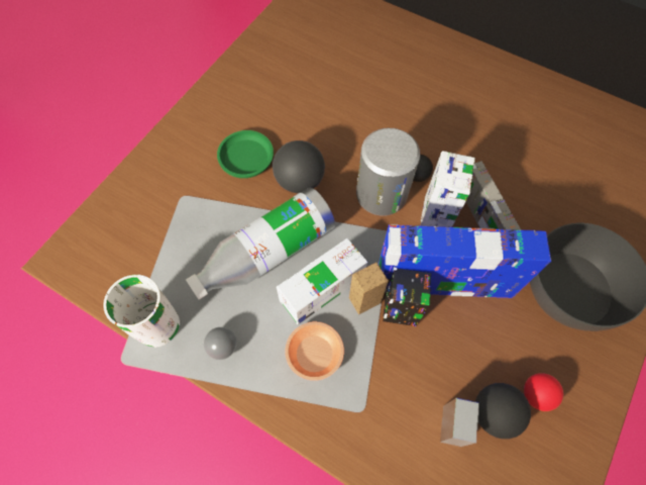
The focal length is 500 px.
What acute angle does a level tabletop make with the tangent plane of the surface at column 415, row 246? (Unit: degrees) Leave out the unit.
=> 0
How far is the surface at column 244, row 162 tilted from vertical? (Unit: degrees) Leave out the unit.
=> 90
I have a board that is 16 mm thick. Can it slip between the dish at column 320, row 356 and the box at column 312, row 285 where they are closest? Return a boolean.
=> False
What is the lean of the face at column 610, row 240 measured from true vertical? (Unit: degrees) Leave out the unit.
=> 7
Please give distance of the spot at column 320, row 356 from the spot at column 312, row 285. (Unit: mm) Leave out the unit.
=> 91
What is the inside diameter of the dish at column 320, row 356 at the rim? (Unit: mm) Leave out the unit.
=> 64
